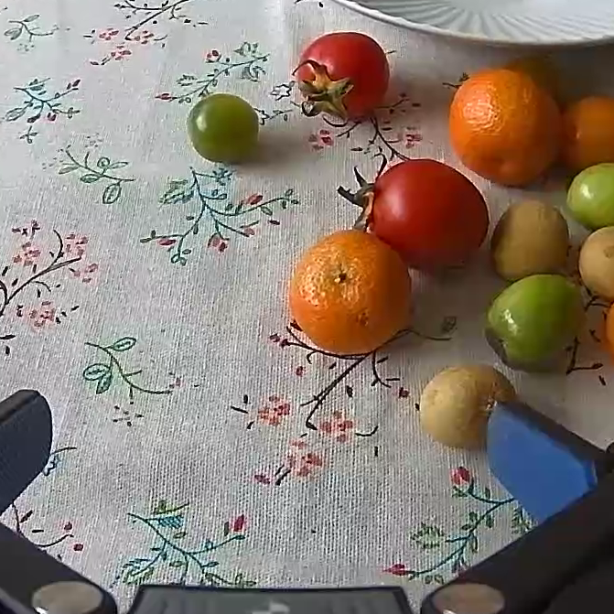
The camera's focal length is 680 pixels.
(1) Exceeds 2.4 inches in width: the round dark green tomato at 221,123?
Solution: No
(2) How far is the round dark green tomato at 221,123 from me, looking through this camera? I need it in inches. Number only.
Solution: 9.4
